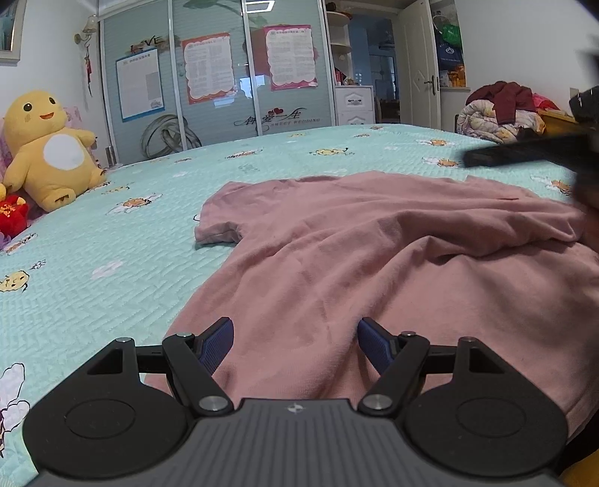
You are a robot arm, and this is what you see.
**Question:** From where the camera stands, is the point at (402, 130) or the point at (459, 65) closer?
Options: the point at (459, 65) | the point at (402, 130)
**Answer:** the point at (402, 130)

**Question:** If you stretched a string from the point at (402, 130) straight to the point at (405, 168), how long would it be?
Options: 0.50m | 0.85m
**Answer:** 0.85m

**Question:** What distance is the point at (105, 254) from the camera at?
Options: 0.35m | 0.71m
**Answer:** 0.35m

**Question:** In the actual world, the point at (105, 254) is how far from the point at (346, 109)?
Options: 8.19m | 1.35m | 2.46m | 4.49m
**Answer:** 2.46m

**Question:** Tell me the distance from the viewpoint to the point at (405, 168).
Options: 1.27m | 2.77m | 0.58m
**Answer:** 0.58m

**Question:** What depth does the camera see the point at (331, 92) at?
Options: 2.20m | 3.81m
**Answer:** 2.20m

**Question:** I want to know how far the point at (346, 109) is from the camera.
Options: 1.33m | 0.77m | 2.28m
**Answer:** 2.28m

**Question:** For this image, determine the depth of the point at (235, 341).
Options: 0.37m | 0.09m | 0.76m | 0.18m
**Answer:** 0.18m

